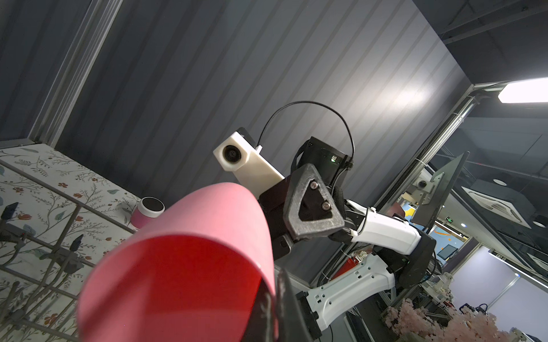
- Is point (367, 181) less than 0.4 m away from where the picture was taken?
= no
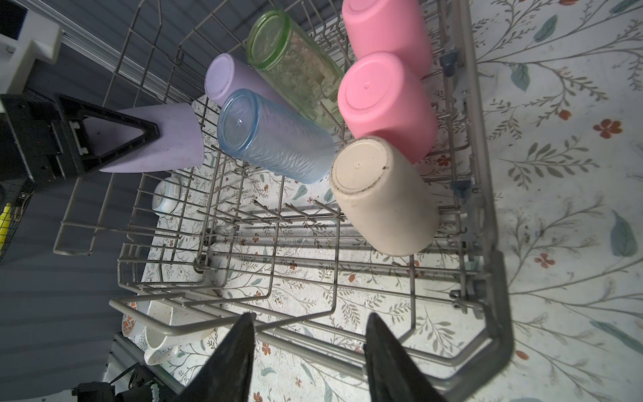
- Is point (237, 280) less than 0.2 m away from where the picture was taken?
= no
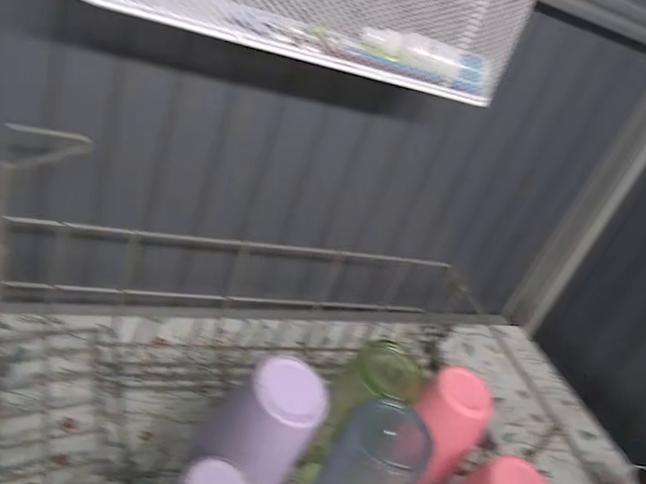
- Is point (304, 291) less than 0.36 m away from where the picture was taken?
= no
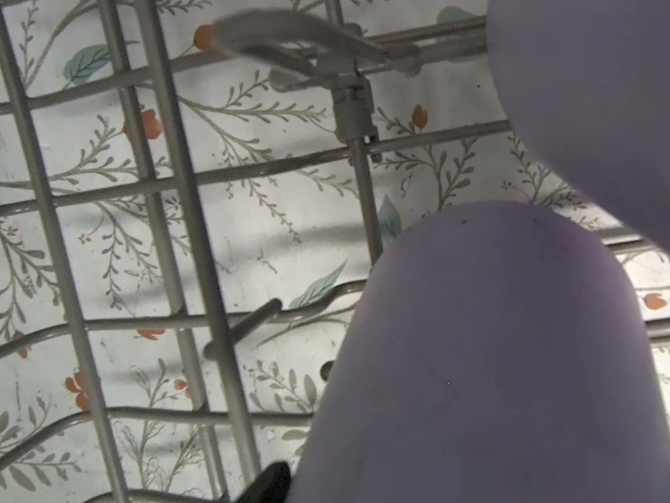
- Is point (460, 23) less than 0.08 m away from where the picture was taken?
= no
